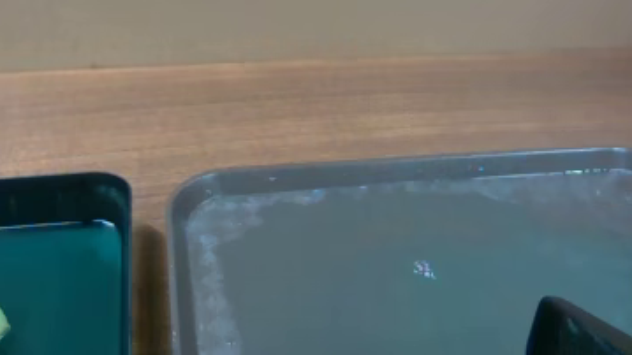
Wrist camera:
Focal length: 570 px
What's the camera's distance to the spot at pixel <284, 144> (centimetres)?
approximately 47.7 centimetres
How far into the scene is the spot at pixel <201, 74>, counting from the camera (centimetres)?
approximately 57.7 centimetres
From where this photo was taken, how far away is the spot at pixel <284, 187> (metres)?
approximately 0.420 metres
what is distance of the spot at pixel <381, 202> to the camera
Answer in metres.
approximately 0.420 metres
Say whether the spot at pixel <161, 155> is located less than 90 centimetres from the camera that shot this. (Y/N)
Y
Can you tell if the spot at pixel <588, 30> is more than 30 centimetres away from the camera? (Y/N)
Y
